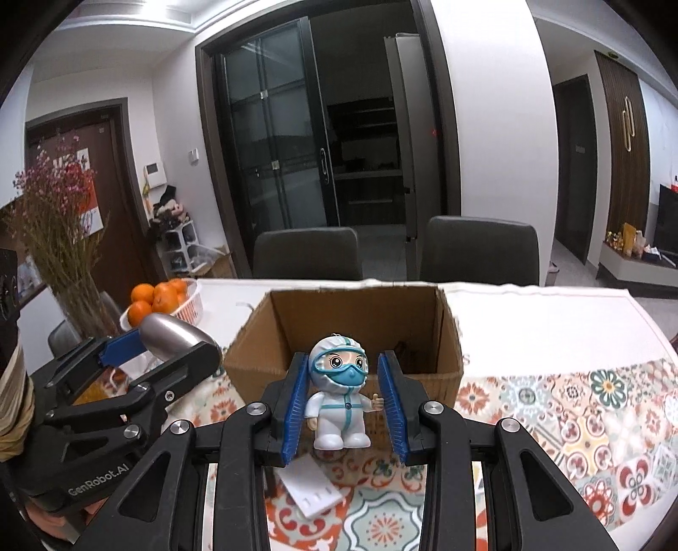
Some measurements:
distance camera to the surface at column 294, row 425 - 7.8 centimetres
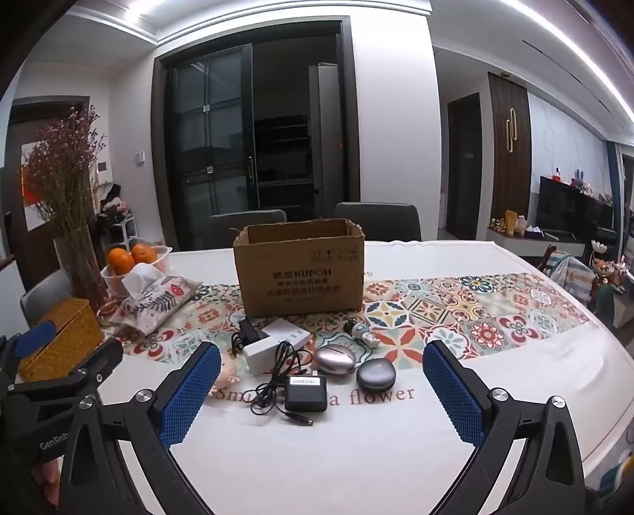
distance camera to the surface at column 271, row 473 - 19.4 centimetres
